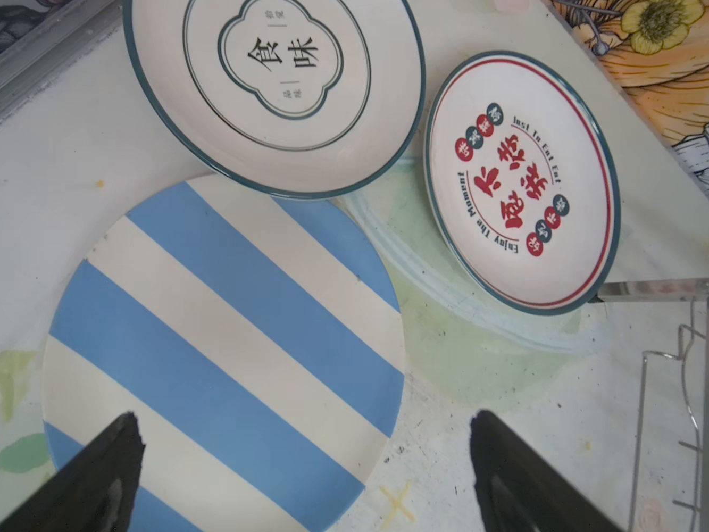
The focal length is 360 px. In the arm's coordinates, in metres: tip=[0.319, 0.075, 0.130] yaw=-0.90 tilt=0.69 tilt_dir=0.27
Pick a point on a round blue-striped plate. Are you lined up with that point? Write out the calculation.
Round blue-striped plate: at (226, 325)
Where the gripper would land if it went straight down: (248, 359)
Error right in the image ≈ -0.013 m
Error up in the image ≈ 0.018 m
Image right, in the arm's axes = (cos(yaw), sin(yaw)) = (cos(-0.90), sin(-0.90)) = (0.622, -0.783)
Image up, in the arm's axes = (-sin(yaw), cos(yaw)) = (0.783, 0.622)
Move = error right * image right + error up * image up = -0.013 * (0.622, -0.783) + 0.018 * (0.783, 0.622) = (0.006, 0.021) m
Goal = tip + move = (0.319, 0.075) + (0.006, 0.021) = (0.325, 0.096) m
Distance to move = sqrt(0.006^2 + 0.021^2) = 0.022 m
Lined up (within 0.02 m)? 0.022 >= 0.02, so no
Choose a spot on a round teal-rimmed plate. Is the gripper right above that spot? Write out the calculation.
Round teal-rimmed plate: at (273, 37)
Where the gripper would land if it went straight down: (248, 359)
Error right in the image ≈ 0.012 m
Error up in the image ≈ 0.196 m
Image right, in the arm's axes = (cos(yaw), sin(yaw)) = (cos(-0.90), sin(-0.90)) = (0.622, -0.783)
Image up, in the arm's axes = (-sin(yaw), cos(yaw)) = (0.783, 0.622)
Move = error right * image right + error up * image up = 0.012 * (0.622, -0.783) + 0.196 * (0.783, 0.622) = (0.161, 0.113) m
Goal = tip + move = (0.319, 0.075) + (0.161, 0.113) = (0.480, 0.188) m
Distance to move = sqrt(0.161^2 + 0.113^2) = 0.197 m
Lined up (within 0.02 m)? 0.197 >= 0.02, so no
